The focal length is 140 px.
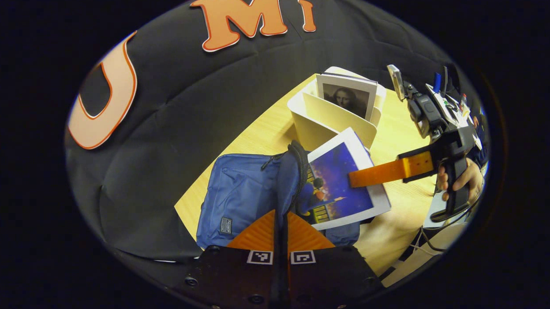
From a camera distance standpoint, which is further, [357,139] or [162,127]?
[162,127]

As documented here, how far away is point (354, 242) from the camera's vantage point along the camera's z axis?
23.3 cm

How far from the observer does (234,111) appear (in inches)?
18.67

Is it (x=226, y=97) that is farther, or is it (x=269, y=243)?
(x=226, y=97)

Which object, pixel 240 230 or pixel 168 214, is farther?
pixel 168 214

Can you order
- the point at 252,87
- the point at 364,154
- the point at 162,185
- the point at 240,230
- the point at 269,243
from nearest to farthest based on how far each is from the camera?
the point at 269,243
the point at 364,154
the point at 240,230
the point at 162,185
the point at 252,87

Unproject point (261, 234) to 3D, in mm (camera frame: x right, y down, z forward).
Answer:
(-11, 71, 93)

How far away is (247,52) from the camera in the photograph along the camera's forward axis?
34.4 cm

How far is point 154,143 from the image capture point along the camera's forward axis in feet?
0.944

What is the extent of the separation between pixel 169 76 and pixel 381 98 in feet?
2.114

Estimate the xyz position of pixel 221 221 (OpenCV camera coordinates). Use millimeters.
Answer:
(-129, 182, 284)

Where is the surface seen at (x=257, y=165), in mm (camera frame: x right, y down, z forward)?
(-44, 31, 361)

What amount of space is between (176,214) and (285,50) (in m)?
0.914

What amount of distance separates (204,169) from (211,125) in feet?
0.667

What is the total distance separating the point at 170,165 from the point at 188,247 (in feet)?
1.459

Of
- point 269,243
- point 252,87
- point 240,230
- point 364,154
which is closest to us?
point 269,243

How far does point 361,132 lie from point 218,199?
432 millimetres

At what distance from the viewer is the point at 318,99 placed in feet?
1.158

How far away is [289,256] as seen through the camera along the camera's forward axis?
2.47 inches

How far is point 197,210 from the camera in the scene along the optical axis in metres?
0.417

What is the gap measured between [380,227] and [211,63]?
2.279 ft

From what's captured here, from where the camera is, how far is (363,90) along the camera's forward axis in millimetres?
256

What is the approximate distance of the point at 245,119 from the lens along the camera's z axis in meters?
0.545
